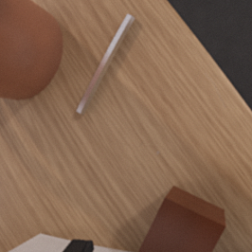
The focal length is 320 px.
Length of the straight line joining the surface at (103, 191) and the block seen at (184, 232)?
6.5 cm
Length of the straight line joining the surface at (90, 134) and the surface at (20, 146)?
5.5 cm
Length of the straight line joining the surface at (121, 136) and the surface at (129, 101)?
2.2 cm
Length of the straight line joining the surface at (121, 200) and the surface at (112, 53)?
9.1 cm
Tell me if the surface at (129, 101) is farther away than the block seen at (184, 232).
yep
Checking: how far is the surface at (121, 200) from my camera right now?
19.4 cm
